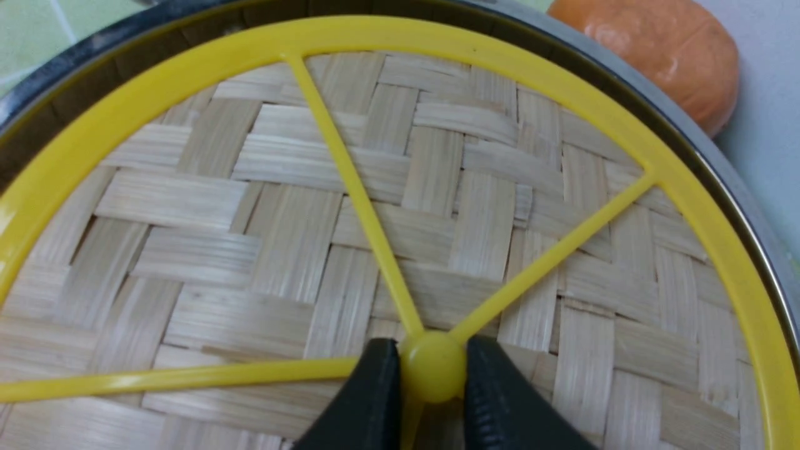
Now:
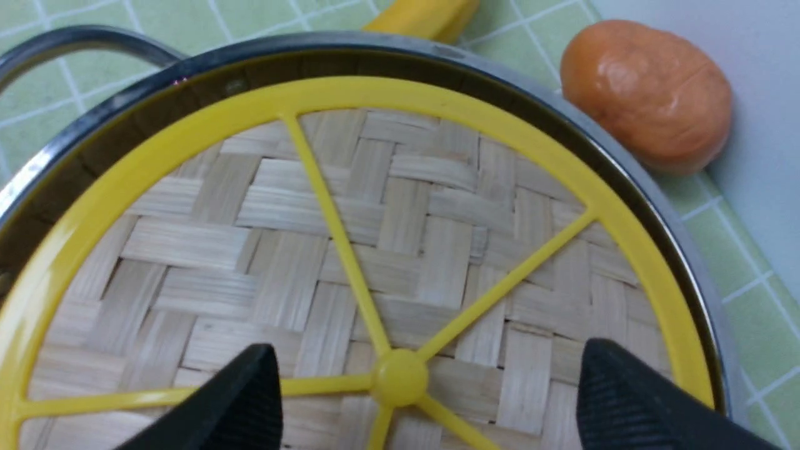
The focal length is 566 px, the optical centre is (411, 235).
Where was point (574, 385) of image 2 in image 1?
[643, 375]
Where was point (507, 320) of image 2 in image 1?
[560, 296]
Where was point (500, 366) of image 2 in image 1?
[553, 351]
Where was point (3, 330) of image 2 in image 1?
out of view
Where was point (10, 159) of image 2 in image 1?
out of view
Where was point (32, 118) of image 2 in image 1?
out of view
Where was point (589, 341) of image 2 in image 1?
on the gripper
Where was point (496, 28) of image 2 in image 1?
out of view
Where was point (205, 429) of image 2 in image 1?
on the gripper
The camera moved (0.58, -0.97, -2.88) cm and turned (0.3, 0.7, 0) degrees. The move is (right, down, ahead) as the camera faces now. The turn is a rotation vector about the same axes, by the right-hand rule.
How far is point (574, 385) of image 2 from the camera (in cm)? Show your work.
Same point in image 1: (643, 375)
Lens distortion: small
Corrected for the turn = (643, 375) rotated by (-0.3, -0.7, 0) degrees = (635, 377)
Shift in x = 635 - 574 = 61 px
Pixels from centre = 635 - 411 = 224 px
Depth = (focal length * move right - pixels from centre * move ahead) / shift = (566 * 0.58 - 224 * (-2.88)) / 61 = (328.28 - (-645.12)) / 61 = 973.4 / 61 = 16.0 cm
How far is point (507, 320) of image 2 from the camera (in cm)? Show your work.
Same point in image 1: (560, 296)
Lens distortion: small
Corrected for the turn = (560, 296) rotated by (-0.3, -0.7, 0) degrees = (553, 299)
Shift in x = 553 - 507 = 46 px
Pixels from centre = 553 - 411 = 142 px
Depth = (focal length * move right - pixels from centre * move ahead) / shift = (566 * 0.58 - 142 * (-2.88)) / 46 = (328.28 - (-408.96)) / 46 = 737.24 / 46 = 16.0 cm
